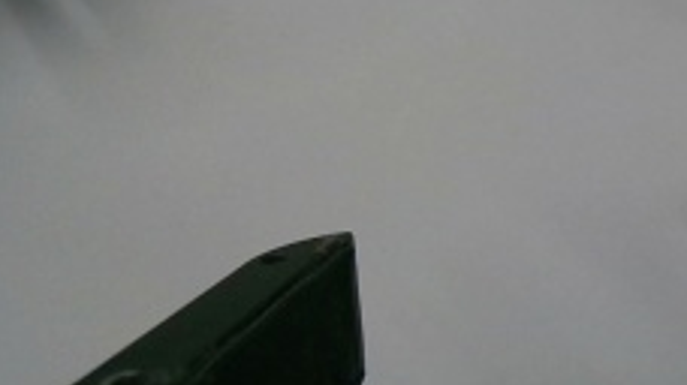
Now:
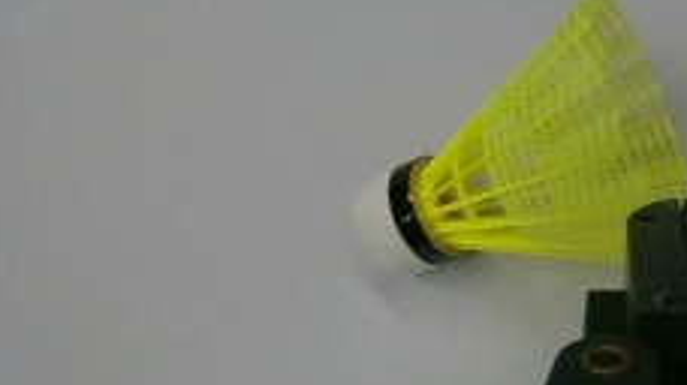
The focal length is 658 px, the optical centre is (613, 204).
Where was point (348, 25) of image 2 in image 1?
[649, 63]
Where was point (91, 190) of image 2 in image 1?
[446, 161]
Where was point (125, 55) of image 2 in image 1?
[461, 74]
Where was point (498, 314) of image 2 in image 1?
out of view
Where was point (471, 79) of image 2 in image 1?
out of view
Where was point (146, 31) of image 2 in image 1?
[476, 59]
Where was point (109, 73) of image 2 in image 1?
[450, 85]
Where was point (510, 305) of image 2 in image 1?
out of view
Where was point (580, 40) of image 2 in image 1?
out of view
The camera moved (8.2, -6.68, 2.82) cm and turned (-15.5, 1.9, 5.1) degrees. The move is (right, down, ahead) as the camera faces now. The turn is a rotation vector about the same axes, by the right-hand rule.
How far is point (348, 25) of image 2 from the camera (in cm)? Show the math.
Match in image 1: (649, 63)
Lens distortion: small
Without the rotation = (649, 63) rotated by (15.5, -1.9, -5.1) degrees = (607, -141)
Shift in x = 607 - 348 = 259 px
Pixels from centre = 607 - 613 = -6 px
Depth = (focal length * move right - pixels from centre * move ahead) / shift = (658 * 8.2 - (-6) * 2.82) / 259 = (5395.6 - (-16.92)) / 259 = 5412.52 / 259 = 20.9 cm
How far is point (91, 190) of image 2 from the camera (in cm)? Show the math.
Match in image 1: (446, 161)
Lens distortion: small
Without the rotation = (446, 161) rotated by (15.5, -1.9, -5.1) degrees = (401, -9)
Shift in x = 401 - 91 = 310 px
Pixels from centre = 401 - 613 = -212 px
Depth = (focal length * move right - pixels from centre * move ahead) / shift = (658 * 8.2 - (-212) * 2.82) / 310 = (5395.6 - (-597.84)) / 310 = 5993.44 / 310 = 19.3 cm
